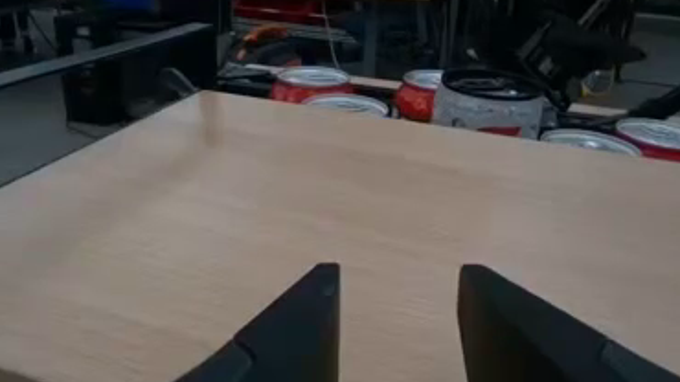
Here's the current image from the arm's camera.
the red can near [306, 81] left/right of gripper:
left
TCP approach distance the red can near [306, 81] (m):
0.326
